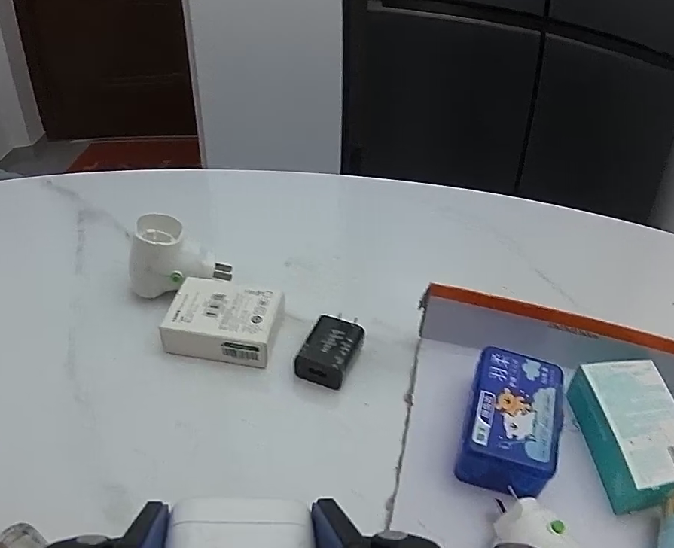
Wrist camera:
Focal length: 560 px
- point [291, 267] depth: 47.1 cm
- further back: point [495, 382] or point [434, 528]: Point [495, 382]
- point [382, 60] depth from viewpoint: 123.7 cm
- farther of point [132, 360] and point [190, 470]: Point [132, 360]
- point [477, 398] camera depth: 32.6 cm
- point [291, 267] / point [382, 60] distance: 92.1 cm
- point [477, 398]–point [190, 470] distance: 17.7 cm
